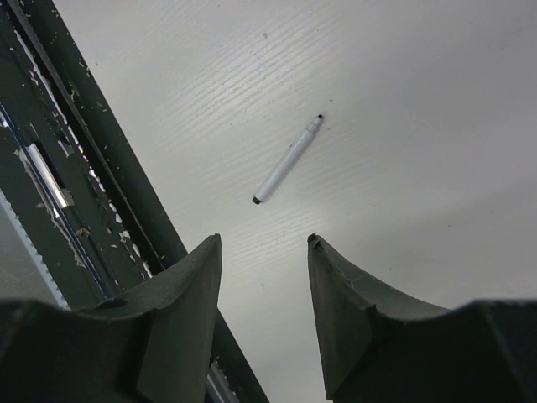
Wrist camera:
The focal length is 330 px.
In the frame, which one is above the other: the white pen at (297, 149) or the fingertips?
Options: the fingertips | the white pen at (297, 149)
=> the white pen at (297, 149)
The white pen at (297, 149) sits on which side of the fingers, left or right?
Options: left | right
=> right
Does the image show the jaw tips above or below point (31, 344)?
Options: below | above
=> above
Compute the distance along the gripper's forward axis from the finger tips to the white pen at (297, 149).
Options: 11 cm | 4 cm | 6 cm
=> 11 cm
